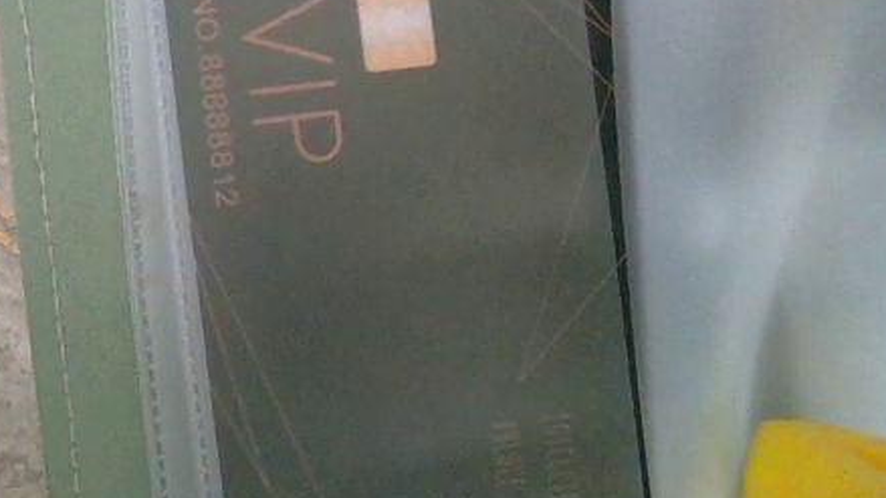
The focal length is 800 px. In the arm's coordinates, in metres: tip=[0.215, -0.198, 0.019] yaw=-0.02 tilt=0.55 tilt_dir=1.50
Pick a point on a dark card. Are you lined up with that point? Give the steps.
Dark card: pixel (396, 101)
Going straight down, the gripper lands at: (347, 466)
Error right in the picture ≈ 0.006 m
Error up in the picture ≈ 0.043 m
Picture right, in the arm's axes = (cos(yaw), sin(yaw)) = (cos(-0.02), sin(-0.02)) = (1.000, -0.020)
Picture up, in the arm's axes = (-sin(yaw), cos(yaw)) = (0.020, 1.000)
Move = error right × picture right + error up × picture up = 0.006 × (1.000, -0.020) + 0.043 × (0.020, 1.000) = (0.007, 0.043) m
Goal = tip + move = (0.215, -0.198) + (0.007, 0.043) = (0.222, -0.155) m
Distance to move = √(0.007² + 0.043²) = 0.044 m
Lined up (within 0.02 m)? 0.044 ≥ 0.02, so no
